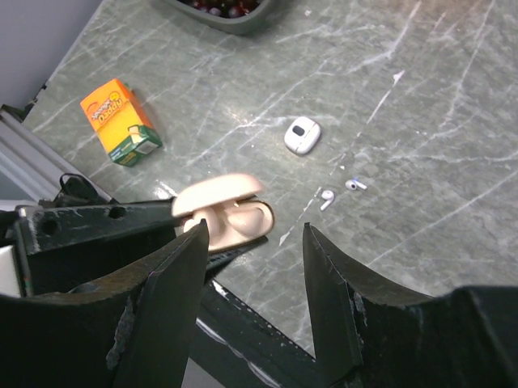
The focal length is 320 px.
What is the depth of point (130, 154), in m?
0.493
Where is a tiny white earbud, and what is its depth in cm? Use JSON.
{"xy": [351, 185], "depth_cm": 46.9}
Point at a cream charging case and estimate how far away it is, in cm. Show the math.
Location: (238, 218)
Opposite edges: (211, 178), (233, 246)
Apparent size = √((233 - 211)² + (246 - 178)²) = 71 px
Real size ≈ 4.1 cm
Depth = focal length × real size / apparent size = 320 × 4.1 / 71 = 18.5 cm
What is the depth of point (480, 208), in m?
0.449
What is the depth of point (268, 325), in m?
0.477
